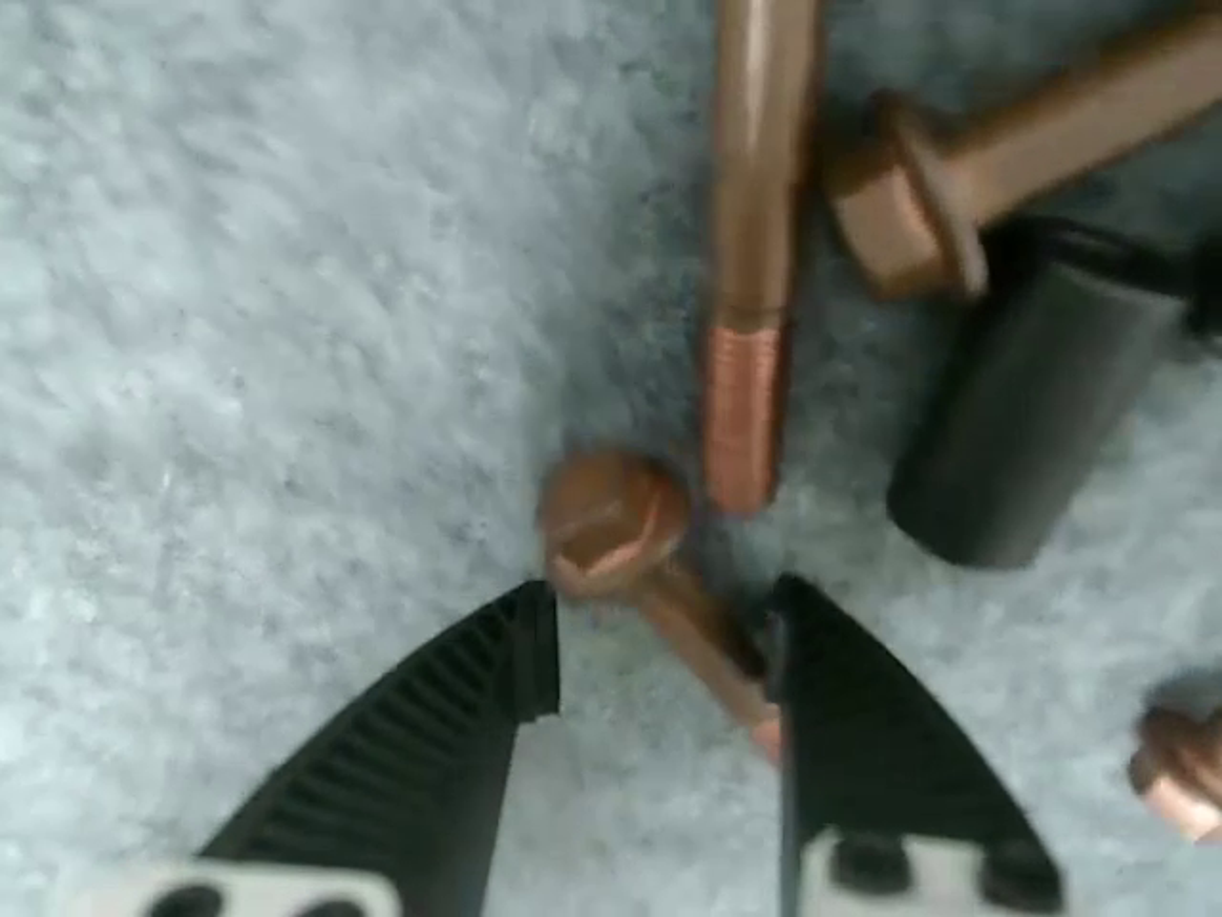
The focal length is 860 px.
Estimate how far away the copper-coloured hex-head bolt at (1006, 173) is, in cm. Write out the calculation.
True span ≈ 3.1 cm
Edge pixels: (836, 220), (1186, 124)
Span in the image = √((1186 - 836)² + (220 - 124)²) = 363 px
Distance = focal length × true span / span in the image = 860 × 3.1 / 363 = 7.3 cm
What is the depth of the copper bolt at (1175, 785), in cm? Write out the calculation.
True span ≈ 1.6 cm
Edge pixels: (1175, 713), (1175, 826)
Span in the image = 826 - 713 = 113 px
Distance = focal length × true span / span in the image = 860 × 1.6 / 113 = 12.2 cm
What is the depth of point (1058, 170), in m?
0.077
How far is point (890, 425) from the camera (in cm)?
10.6
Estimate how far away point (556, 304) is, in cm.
10.1
